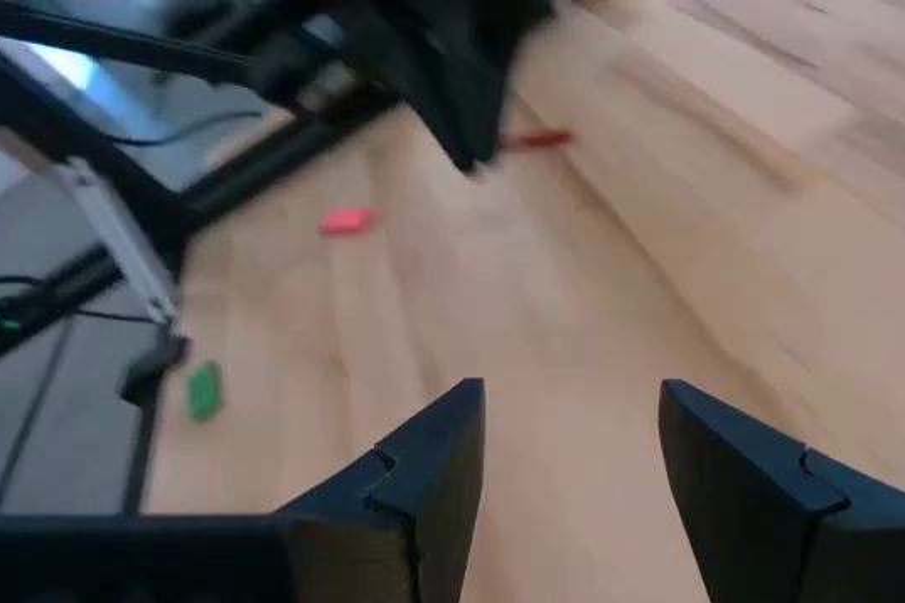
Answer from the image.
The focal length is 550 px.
- tool tip to the small pink block eraser along axis (m): 0.315
- side shift to align with the small pink block eraser (m): 0.147 left
